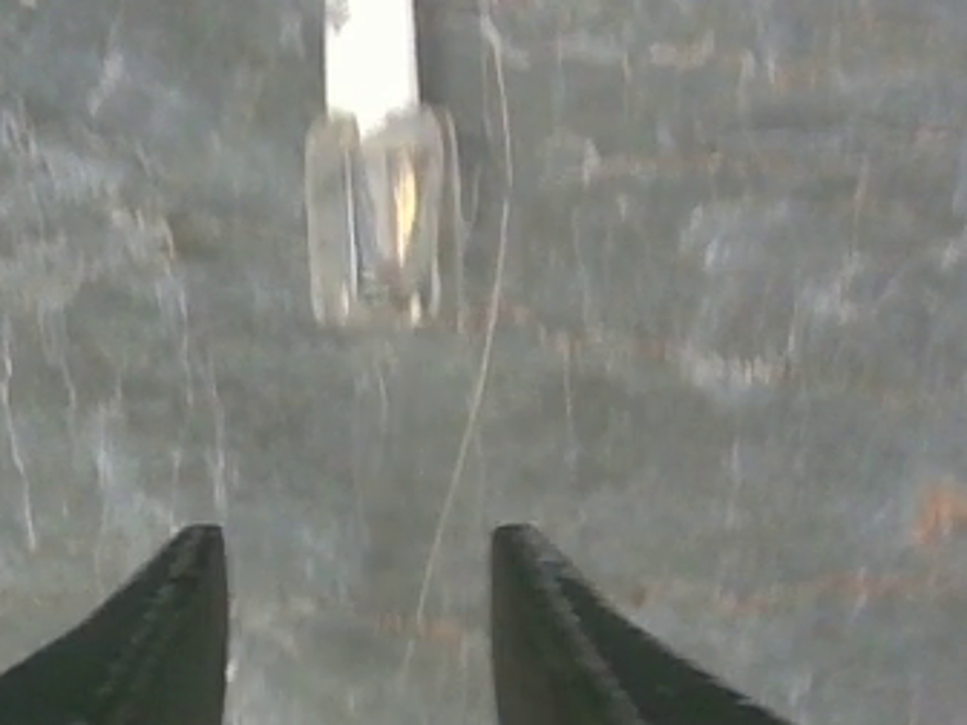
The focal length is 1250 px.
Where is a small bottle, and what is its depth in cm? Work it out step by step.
Position in the image: (381, 182)
Endpoints: (318, 126), (447, 126)
Span in pixels = 447 − 318 = 129 px
Real span ≈ 2.5 cm
Depth = focal length × real span / span in pixels = 1250 × 2.5 / 129 = 24.2 cm
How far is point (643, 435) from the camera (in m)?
0.248
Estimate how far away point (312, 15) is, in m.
0.233
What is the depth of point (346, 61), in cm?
22.6
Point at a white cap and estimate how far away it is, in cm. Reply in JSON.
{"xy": [372, 33], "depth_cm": 22.5}
